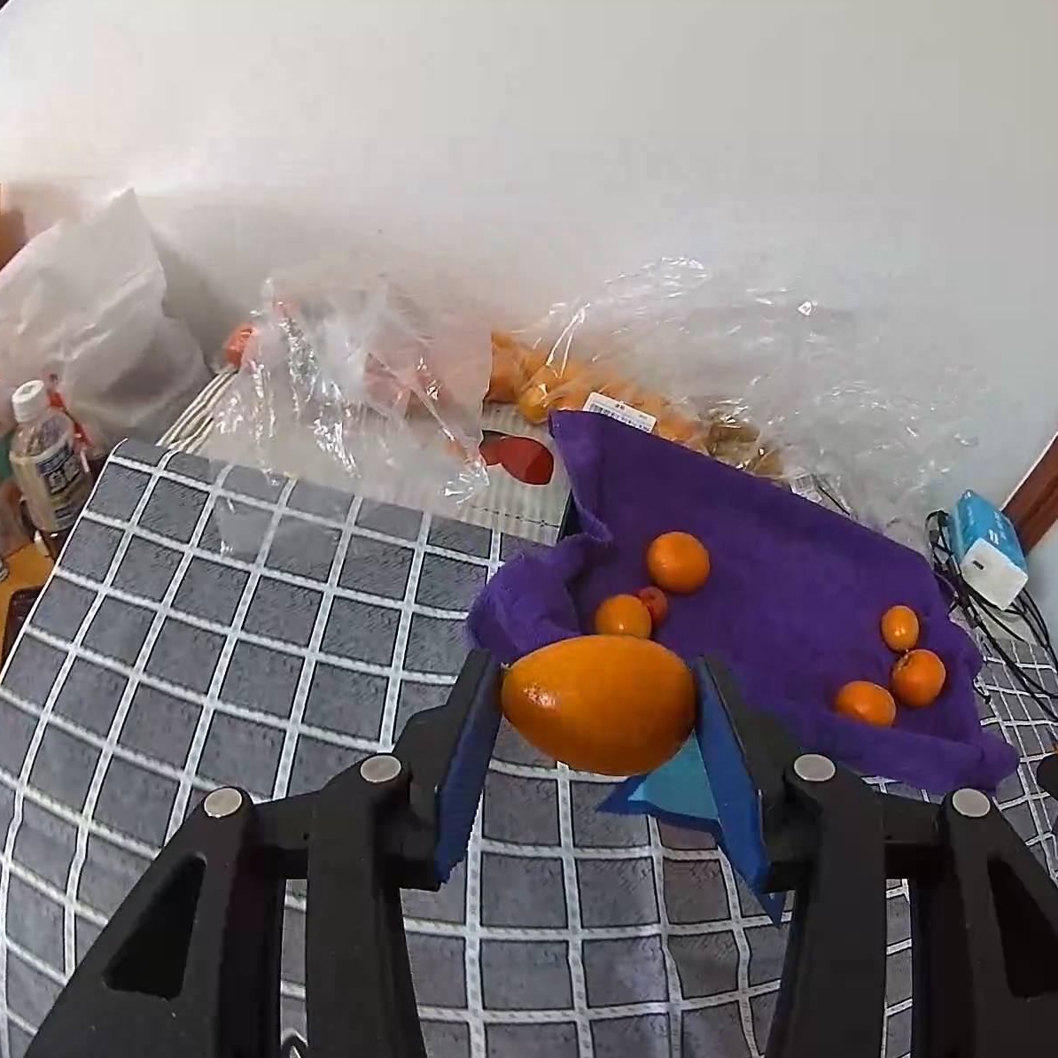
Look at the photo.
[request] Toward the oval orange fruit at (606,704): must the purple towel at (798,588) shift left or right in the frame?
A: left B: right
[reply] A: left
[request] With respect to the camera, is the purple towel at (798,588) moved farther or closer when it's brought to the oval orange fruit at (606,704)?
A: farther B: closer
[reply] B: closer
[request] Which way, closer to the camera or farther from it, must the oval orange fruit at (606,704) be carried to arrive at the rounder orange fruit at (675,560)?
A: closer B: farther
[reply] B: farther
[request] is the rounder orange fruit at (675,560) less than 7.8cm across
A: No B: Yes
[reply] B: Yes
